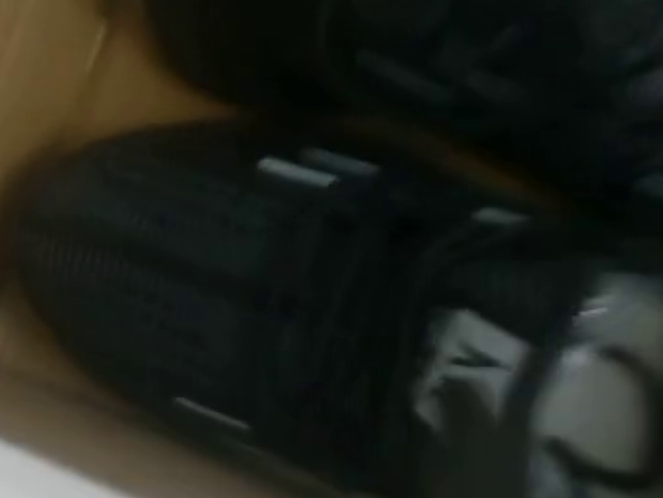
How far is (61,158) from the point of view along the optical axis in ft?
1.216

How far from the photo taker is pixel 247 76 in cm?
33.4

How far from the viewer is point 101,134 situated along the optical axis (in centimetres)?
37.5

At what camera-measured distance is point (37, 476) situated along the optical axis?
1.236 ft

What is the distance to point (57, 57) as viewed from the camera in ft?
1.161

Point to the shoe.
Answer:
(268, 287)

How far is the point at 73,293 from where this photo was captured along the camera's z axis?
0.320 m

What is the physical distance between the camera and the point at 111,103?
1.232 ft

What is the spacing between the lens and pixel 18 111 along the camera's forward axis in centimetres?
34.1
